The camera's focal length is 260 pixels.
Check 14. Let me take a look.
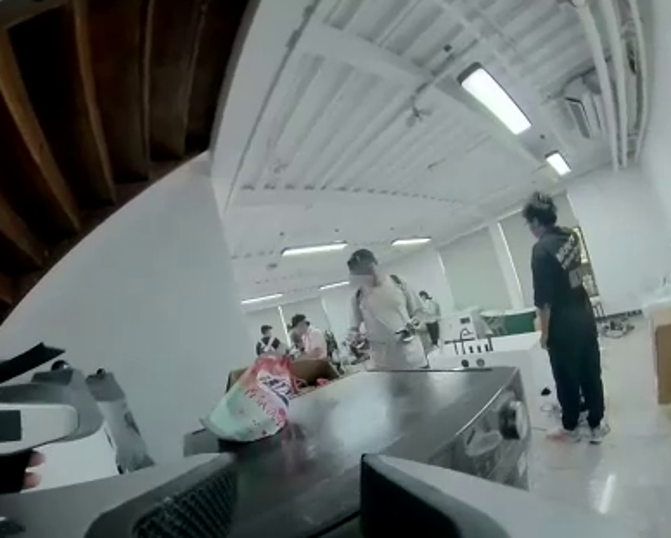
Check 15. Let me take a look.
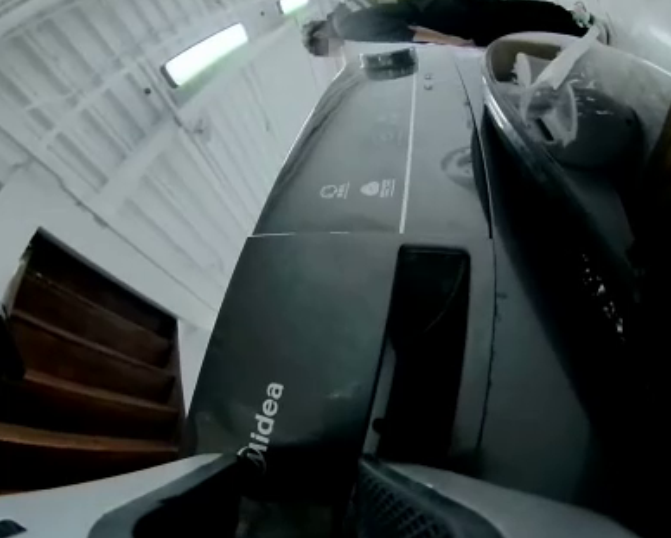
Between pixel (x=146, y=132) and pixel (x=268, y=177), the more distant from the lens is pixel (x=268, y=177).
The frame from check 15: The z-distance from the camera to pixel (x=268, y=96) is 3.33 meters.
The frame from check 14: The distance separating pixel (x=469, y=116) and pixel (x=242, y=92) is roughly 1.96 meters.
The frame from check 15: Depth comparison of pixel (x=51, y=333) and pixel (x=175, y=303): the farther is pixel (x=175, y=303).
